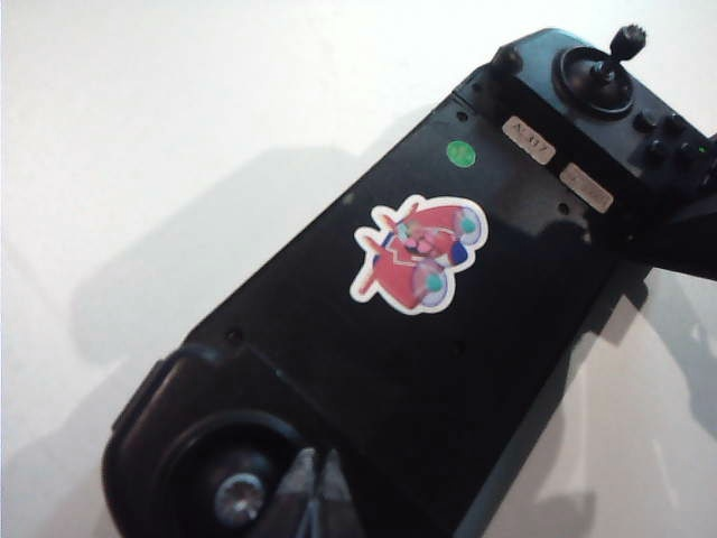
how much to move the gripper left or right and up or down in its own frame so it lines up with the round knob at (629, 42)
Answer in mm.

Move 93mm right and 64mm up.

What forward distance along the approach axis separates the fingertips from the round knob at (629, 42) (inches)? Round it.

Close to 5in.

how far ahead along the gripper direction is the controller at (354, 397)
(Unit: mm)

Around 29mm to go.

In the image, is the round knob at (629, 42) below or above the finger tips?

The round knob at (629, 42) appears above the finger tips in the image.

